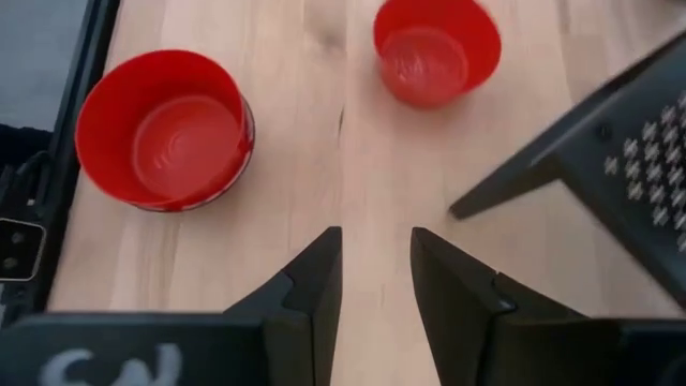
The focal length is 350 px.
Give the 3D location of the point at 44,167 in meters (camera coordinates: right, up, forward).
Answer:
(-0.263, 0.023, 0.307)

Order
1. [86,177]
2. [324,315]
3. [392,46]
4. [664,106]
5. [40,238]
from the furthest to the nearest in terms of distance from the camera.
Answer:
[392,46] > [86,177] > [40,238] > [664,106] > [324,315]

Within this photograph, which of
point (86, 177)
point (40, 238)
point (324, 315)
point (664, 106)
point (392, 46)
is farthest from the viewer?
point (392, 46)

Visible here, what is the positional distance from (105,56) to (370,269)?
338 millimetres

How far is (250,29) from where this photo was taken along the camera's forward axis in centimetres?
36.7

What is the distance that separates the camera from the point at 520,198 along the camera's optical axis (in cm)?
33.8

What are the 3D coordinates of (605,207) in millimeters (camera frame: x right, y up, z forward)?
(132, -7, 173)

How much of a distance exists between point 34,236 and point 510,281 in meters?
0.340

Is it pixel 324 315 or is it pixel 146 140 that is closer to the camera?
pixel 324 315

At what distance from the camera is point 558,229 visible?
33.2 cm

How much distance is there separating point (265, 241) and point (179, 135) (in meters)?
0.116

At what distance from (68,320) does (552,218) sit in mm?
380

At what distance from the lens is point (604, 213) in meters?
0.175

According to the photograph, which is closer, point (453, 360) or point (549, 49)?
point (453, 360)

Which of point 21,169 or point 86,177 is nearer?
point 21,169

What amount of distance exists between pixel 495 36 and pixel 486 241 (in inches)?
7.68

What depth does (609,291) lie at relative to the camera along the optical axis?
1.051ft

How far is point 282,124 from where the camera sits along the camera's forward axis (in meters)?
0.339

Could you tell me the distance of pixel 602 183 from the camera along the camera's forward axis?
0.176 m

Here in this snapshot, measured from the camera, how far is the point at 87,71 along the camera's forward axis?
0.337 m

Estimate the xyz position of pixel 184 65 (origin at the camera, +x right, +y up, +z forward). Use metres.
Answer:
(-0.123, 0.101, 0.275)

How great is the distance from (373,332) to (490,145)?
0.702ft

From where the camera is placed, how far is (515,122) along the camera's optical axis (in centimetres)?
36.0
